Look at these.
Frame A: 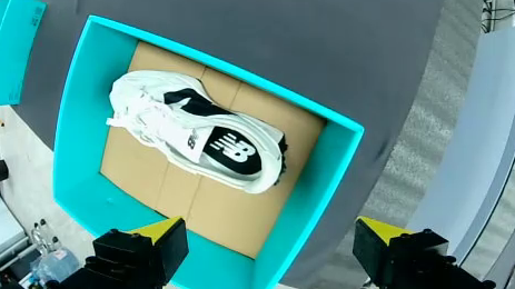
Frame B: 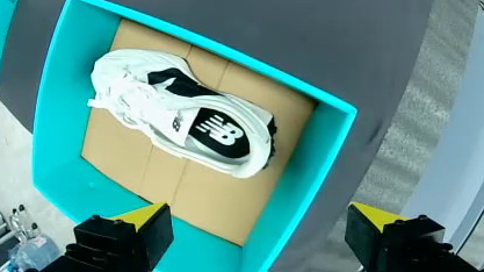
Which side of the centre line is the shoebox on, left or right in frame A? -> Left
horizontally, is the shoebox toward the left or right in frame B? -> Left
